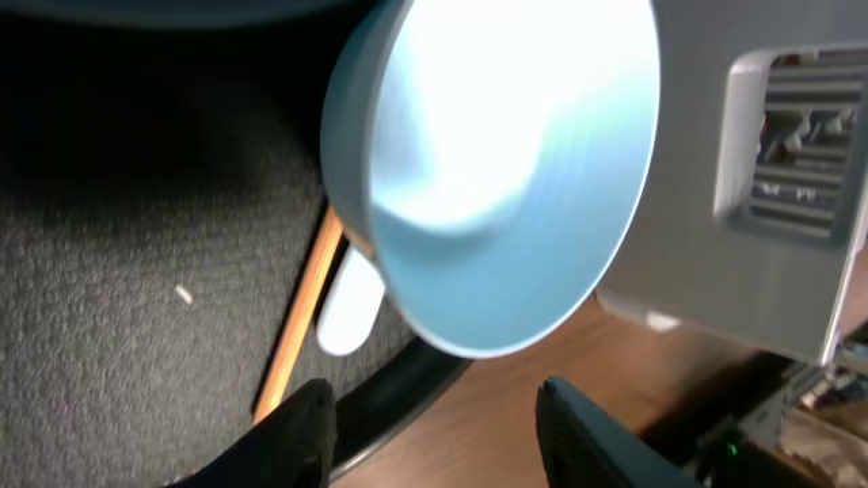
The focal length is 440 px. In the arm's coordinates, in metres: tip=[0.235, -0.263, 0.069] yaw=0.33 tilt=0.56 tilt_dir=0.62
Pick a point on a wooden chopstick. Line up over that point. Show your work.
Wooden chopstick: at (327, 241)
Spot straight below the gripper: (330, 289)
Error right in the picture ≈ 0.000 m
Error up in the picture ≈ 0.017 m
Picture right, in the arm's axes = (cos(yaw), sin(yaw)) = (cos(0.33), sin(0.33)) = (0.946, 0.324)
Picture up, in the arm's axes = (-sin(yaw), cos(yaw)) = (-0.324, 0.946)
Move = error right * picture right + error up * picture up = 0.000 * (0.946, 0.324) + 0.017 * (-0.324, 0.946) = (-0.006, 0.016) m
Goal = tip + move = (0.235, -0.263) + (-0.006, 0.016) = (0.229, -0.247) m
Length of the move = sqrt((-0.006)^2 + 0.016^2) = 0.017 m
Already lined up (within 0.02 m)? 0.017 < 0.02, so yes
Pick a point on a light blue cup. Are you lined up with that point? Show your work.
Light blue cup: at (490, 114)
Spot straight below the gripper: (330, 289)
Error right in the picture ≈ 0.063 m
Error up in the picture ≈ 0.058 m
Picture right, in the arm's axes = (cos(yaw), sin(yaw)) = (cos(0.33), sin(0.33)) = (0.946, 0.324)
Picture up, in the arm's axes = (-sin(yaw), cos(yaw)) = (-0.324, 0.946)
Move = error right * picture right + error up * picture up = 0.063 * (0.946, 0.324) + 0.058 * (-0.324, 0.946) = (0.041, 0.075) m
Goal = tip + move = (0.235, -0.263) + (0.041, 0.075) = (0.276, -0.188) m
Length of the move = sqrt(0.041^2 + 0.075^2) = 0.085 m
Lined up (within 0.02 m)? 0.085 >= 0.02, so no
